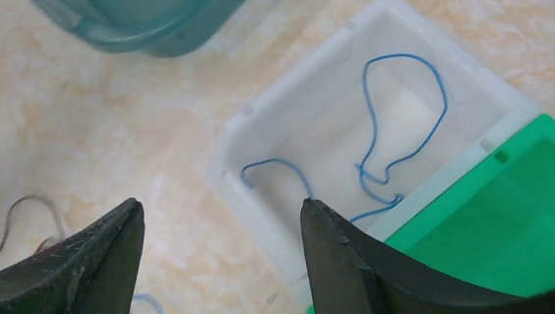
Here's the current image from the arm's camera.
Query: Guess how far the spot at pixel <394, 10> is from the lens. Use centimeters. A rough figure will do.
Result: about 28 centimeters
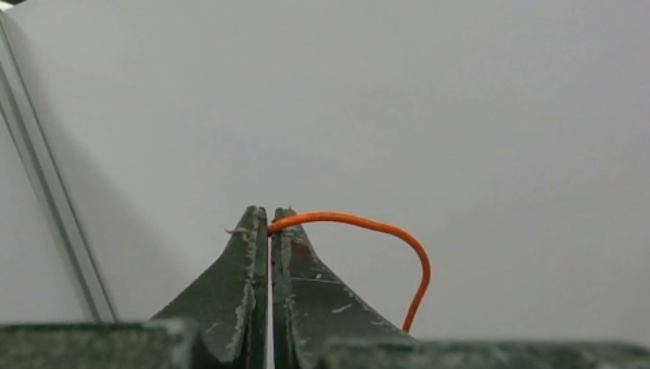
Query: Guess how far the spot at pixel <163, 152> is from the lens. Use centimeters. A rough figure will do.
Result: about 70 centimeters
